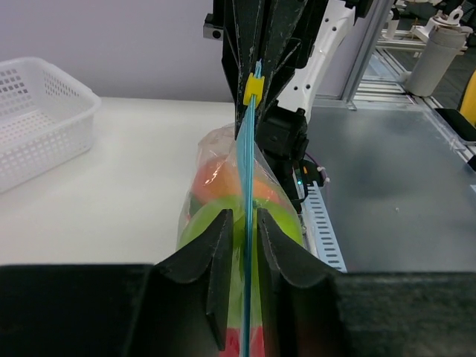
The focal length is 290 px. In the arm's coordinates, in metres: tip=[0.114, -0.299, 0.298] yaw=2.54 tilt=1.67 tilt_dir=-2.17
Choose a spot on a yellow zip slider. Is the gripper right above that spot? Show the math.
Yellow zip slider: pixel (255, 85)
Where the gripper would land: below the picture
Offset right in the picture ≈ 0.004 m
Offset up in the picture ≈ 0.051 m
Picture right, in the arm's axes = (cos(yaw), sin(yaw)) = (cos(2.54), sin(2.54)) = (-0.824, 0.566)
Picture up, in the arm's axes = (-sin(yaw), cos(yaw)) = (-0.566, -0.824)
Move = offset right · picture right + offset up · picture up = 0.004 · (-0.824, 0.566) + 0.051 · (-0.566, -0.824) = (-0.032, -0.040) m
Target = tip + move = (0.114, -0.299) + (-0.032, -0.040) = (0.082, -0.339) m
Length of the move = √((-0.032)² + (-0.040)²) = 0.051 m
Lined up (within 0.02 m)? 0.051 ≥ 0.02, so no
